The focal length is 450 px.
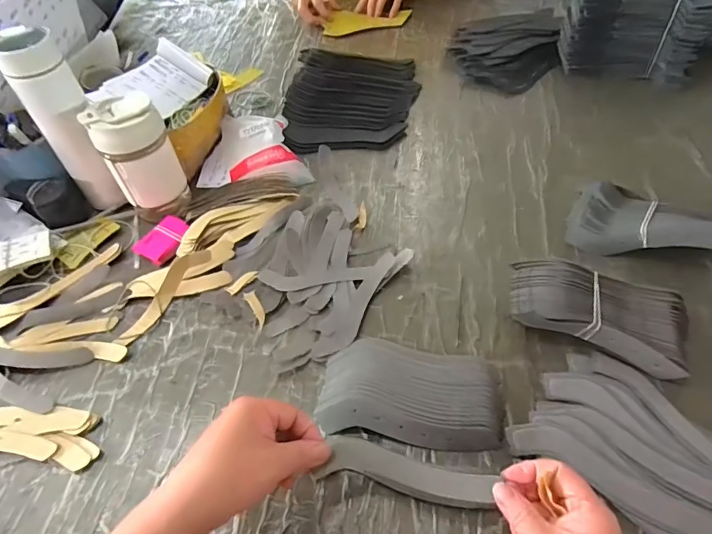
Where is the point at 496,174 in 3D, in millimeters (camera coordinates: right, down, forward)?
(206, -135, 651)

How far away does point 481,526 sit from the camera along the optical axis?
37.2 centimetres

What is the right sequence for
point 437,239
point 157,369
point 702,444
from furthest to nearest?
1. point 437,239
2. point 157,369
3. point 702,444

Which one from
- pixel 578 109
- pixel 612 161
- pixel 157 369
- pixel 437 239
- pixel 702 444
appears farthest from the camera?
pixel 578 109

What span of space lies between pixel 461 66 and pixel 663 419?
0.666m

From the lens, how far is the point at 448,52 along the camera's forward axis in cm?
86.6

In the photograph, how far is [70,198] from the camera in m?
0.591

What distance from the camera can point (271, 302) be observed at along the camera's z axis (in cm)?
51.7

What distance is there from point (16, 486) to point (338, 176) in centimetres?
50.0

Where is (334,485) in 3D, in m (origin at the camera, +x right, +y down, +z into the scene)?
(-0.019, 0.195, 0.399)

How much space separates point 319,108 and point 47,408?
1.795 ft

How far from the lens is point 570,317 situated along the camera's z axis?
1.452ft

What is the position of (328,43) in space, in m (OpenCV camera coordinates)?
(-0.055, -0.455, 0.907)

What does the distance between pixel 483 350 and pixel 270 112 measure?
0.547m

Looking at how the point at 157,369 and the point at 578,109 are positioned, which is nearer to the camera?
the point at 157,369

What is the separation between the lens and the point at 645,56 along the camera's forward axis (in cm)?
75.7

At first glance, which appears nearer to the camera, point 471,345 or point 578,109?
point 471,345

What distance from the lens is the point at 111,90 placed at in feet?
2.080

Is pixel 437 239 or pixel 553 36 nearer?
pixel 437 239

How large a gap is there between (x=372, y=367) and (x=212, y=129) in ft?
1.462

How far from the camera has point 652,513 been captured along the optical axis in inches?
14.39

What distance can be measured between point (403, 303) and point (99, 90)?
0.516 metres

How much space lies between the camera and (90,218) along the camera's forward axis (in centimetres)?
61.1
